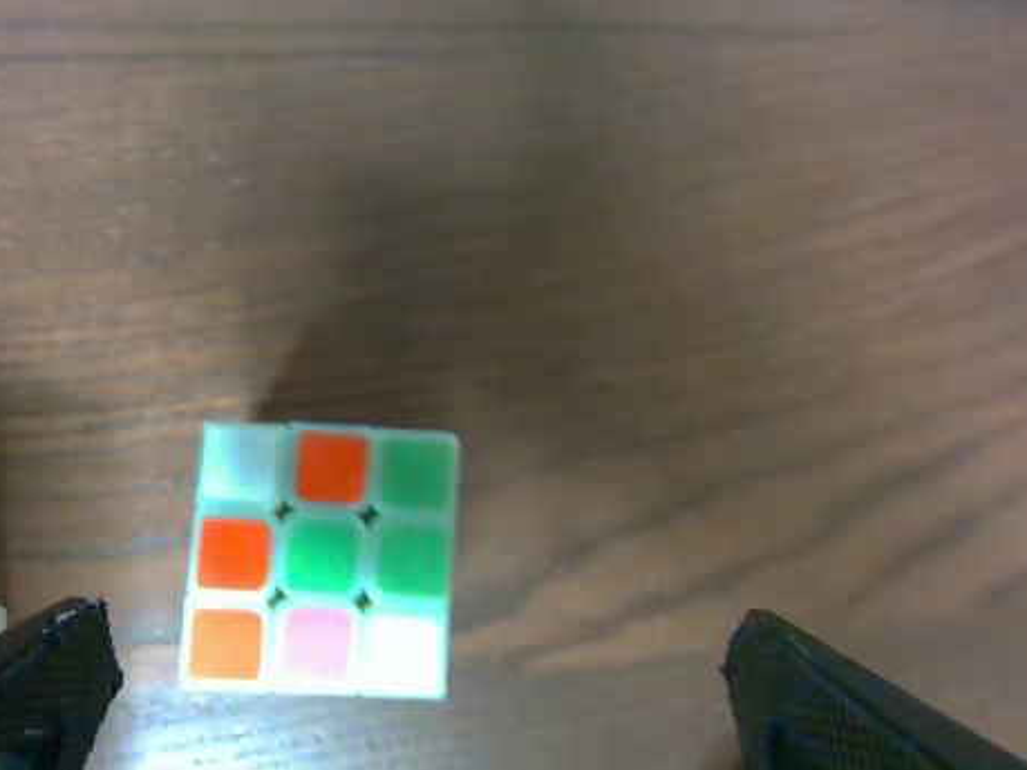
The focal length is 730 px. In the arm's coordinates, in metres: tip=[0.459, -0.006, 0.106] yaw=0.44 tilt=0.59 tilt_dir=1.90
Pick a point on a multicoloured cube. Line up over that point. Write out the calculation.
Multicoloured cube: pixel (325, 500)
Going straight down, the gripper lands at: (391, 608)
Error right in the picture ≈ -0.015 m
Error up in the picture ≈ 0.022 m
Picture right, in the arm's axes = (cos(yaw), sin(yaw)) = (cos(0.44), sin(0.44)) = (0.905, 0.426)
Picture up, in the arm's axes = (-sin(yaw), cos(yaw)) = (-0.426, 0.905)
Move = error right · picture right + error up · picture up = -0.015 · (0.905, 0.426) + 0.022 · (-0.426, 0.905) = (-0.023, 0.014) m
New position = tip + move = (0.459, -0.006) + (-0.023, 0.014) = (0.436, 0.008) m
Length of the move = √((-0.023)² + 0.014²) = 0.027 m
Lined up already (within 0.02 m)? 0.027 ≥ 0.02, so no
